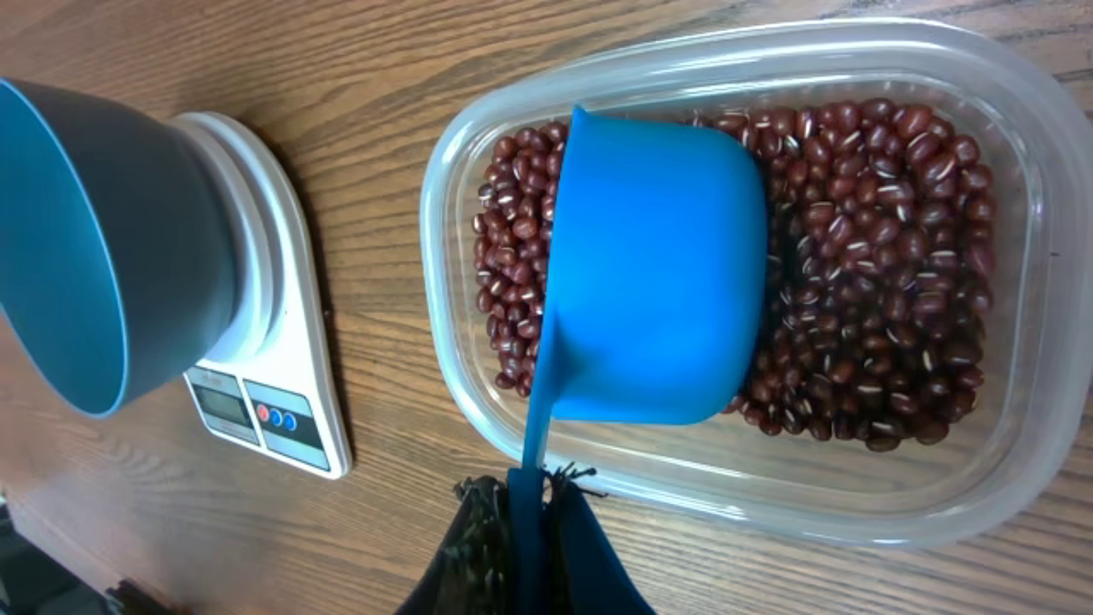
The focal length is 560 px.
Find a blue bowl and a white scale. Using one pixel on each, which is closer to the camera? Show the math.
Blue bowl: at (115, 236), depth: about 22.4 cm
White scale: at (260, 383), depth: about 34.5 cm
Comparison: 22.4 < 34.5
Answer: blue bowl
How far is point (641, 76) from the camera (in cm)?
12.9
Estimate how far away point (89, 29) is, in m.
0.39
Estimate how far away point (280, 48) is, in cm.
29.1
